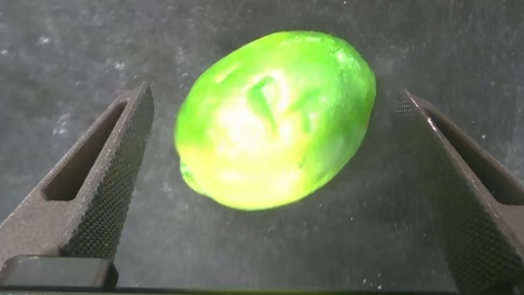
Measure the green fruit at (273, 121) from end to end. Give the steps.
Actual size ≈ 8.3 cm
Endpoints: (184, 177), (366, 63)
Size in pixels = √((366 - 184)² + (177 - 63)²) = 215 px
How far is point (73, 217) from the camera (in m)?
0.074
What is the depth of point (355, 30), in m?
0.154
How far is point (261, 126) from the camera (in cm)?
10.9
